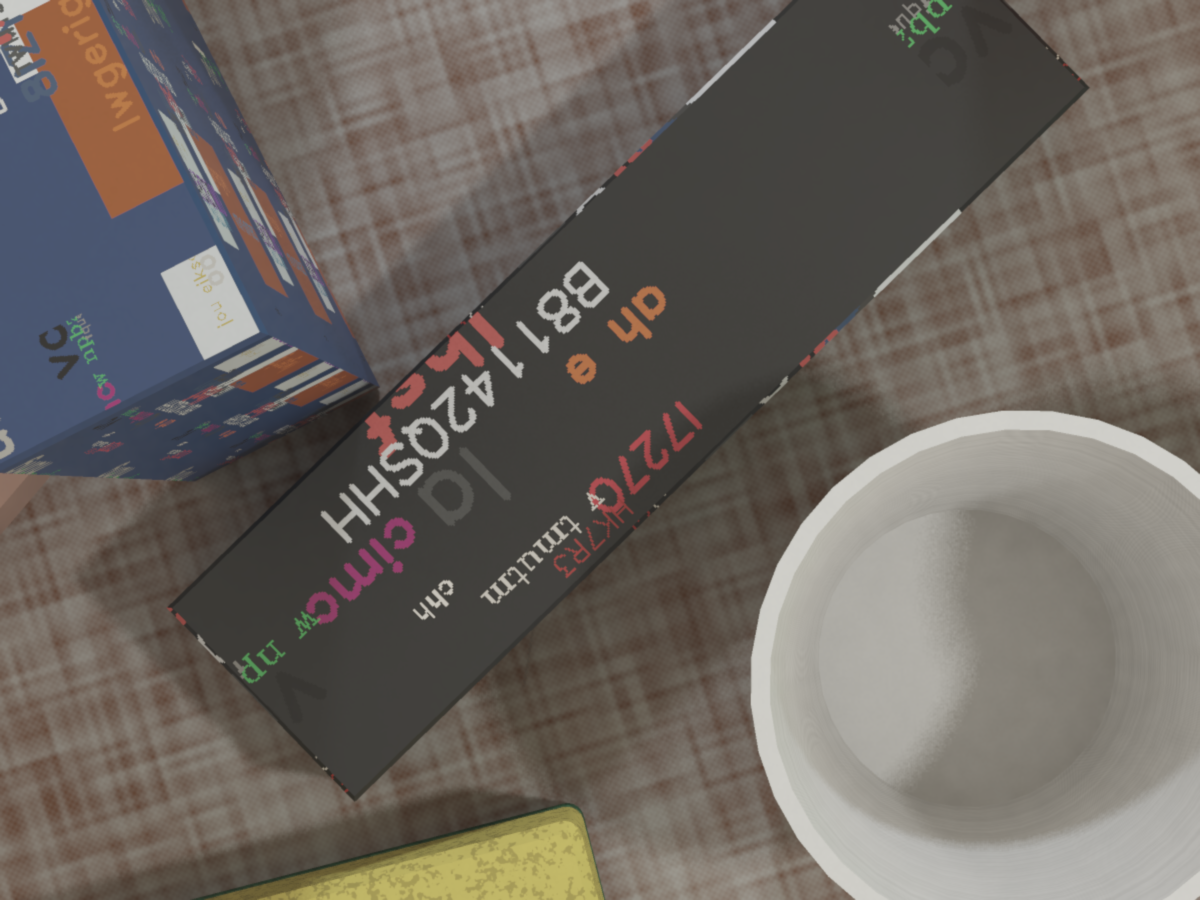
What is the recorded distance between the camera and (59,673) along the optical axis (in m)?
0.562

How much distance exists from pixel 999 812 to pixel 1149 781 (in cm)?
3.9

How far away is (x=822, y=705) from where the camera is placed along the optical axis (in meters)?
0.551

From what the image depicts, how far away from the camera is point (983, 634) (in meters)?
0.557

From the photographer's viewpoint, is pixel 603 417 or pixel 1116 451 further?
pixel 603 417

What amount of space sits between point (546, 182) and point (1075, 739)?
143 mm

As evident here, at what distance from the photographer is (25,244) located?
15.09 inches

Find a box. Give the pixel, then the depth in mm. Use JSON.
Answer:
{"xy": [616, 364], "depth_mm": 528}

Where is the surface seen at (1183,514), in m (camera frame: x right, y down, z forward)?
(0.095, 0.011, 0.491)

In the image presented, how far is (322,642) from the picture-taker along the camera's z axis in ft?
1.730

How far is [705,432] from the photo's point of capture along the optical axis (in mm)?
527

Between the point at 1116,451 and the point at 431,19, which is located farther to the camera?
the point at 431,19

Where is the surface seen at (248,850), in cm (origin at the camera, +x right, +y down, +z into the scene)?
(-6.6, 7.5, 56.2)

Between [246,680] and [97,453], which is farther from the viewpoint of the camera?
[246,680]

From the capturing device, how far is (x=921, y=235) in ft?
1.731

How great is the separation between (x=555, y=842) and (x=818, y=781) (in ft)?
0.167

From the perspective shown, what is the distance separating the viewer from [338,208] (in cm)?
56.4

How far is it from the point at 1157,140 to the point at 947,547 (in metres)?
0.086
